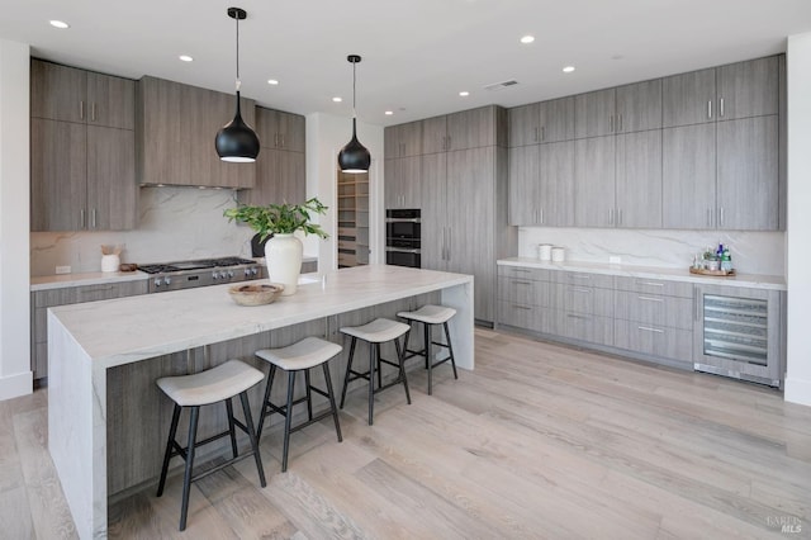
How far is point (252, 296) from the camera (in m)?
2.549
